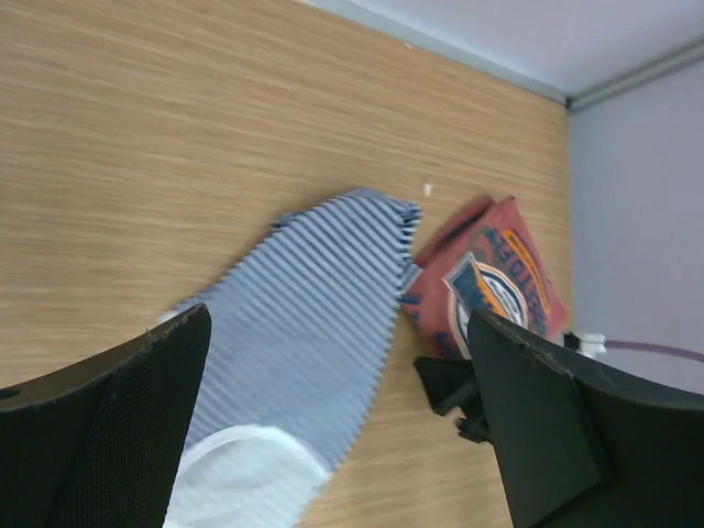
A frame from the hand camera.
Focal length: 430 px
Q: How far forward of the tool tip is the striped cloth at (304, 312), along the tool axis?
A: About 6.8 inches.
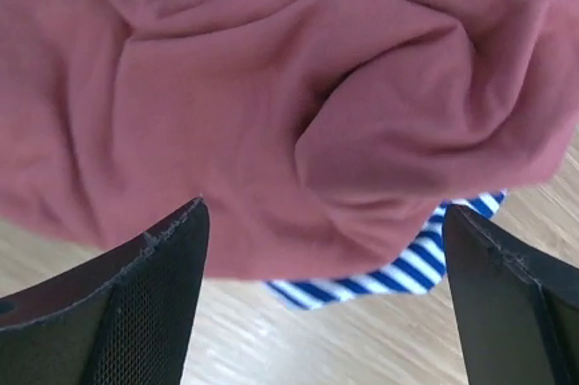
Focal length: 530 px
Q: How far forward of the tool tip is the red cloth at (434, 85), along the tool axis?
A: About 1.5 inches.
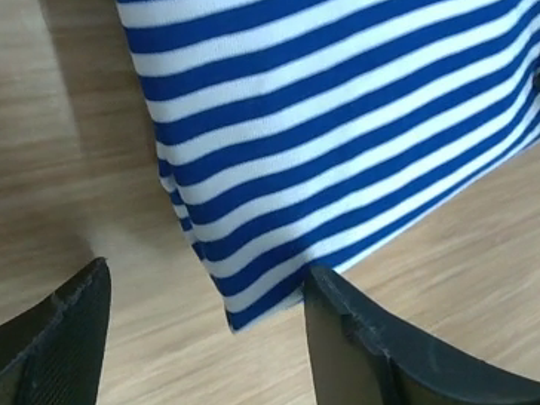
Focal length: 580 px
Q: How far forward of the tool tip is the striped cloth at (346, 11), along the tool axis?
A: About 1.7 inches.
